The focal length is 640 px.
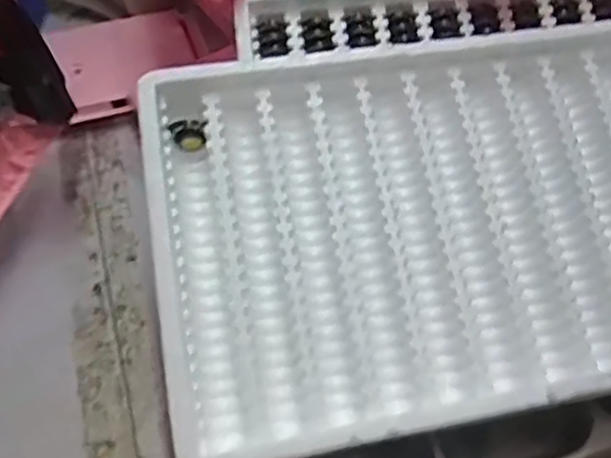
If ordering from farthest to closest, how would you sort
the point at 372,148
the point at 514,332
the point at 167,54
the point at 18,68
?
the point at 167,54 > the point at 18,68 > the point at 372,148 > the point at 514,332

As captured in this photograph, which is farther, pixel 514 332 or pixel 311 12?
pixel 311 12

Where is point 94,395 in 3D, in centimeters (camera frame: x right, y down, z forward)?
(-14.4, 11.7, 46.2)

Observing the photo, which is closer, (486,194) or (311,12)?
(486,194)

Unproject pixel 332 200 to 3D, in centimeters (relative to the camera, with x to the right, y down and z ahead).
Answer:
(1.8, -1.7, 40.9)

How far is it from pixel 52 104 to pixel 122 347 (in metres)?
0.187

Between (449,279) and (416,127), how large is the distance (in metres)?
0.108

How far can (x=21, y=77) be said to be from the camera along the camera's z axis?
502 millimetres

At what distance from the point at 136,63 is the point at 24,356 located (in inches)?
12.23

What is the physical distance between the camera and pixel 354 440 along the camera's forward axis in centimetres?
33.5

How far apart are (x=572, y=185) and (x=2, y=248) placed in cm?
44.7

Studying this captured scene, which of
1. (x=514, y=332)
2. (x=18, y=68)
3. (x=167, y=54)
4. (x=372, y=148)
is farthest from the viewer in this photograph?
(x=167, y=54)

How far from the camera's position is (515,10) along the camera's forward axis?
0.503 m

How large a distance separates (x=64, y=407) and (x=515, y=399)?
307 millimetres

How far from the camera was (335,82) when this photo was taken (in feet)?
1.450

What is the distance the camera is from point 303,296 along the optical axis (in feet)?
1.269

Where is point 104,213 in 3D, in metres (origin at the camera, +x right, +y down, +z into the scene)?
(-0.168, -0.011, 0.585)

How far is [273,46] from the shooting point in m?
0.506

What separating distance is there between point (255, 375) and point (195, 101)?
180mm

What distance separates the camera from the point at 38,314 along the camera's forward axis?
517mm

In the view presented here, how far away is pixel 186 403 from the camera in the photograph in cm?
36.0

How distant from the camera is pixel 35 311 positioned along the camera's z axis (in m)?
0.520

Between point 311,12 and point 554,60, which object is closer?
point 554,60
